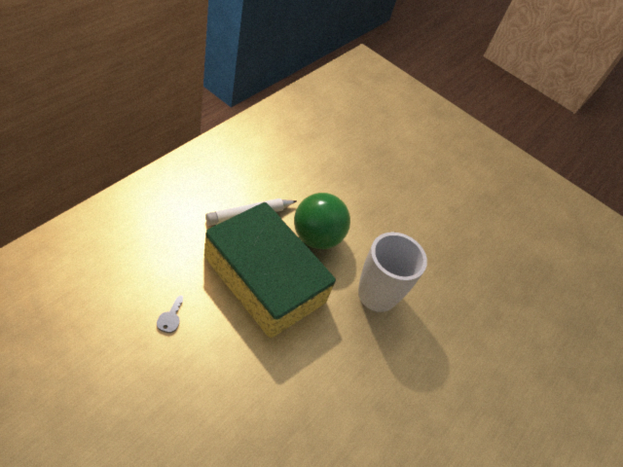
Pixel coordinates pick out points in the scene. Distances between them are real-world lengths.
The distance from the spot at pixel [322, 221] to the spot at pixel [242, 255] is 84 mm.
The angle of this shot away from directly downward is 39°.
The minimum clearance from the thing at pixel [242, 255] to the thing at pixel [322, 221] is 13 mm.
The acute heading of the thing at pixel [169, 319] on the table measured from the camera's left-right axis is 74°.
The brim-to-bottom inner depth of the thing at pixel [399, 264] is 64 mm.
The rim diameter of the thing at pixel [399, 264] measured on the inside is 45 mm.
